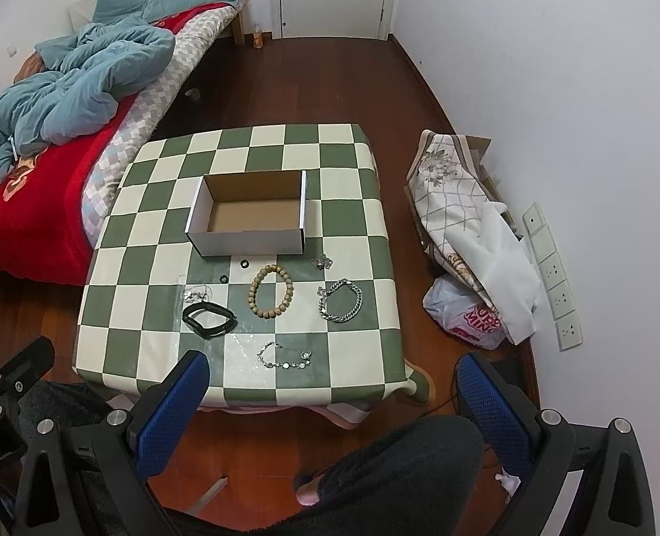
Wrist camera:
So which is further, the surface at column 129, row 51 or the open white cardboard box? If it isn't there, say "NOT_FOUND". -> the surface at column 129, row 51
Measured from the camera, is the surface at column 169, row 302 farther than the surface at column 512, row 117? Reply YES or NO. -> NO
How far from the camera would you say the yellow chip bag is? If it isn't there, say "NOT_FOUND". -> NOT_FOUND
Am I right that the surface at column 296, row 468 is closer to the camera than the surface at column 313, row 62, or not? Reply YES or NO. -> YES
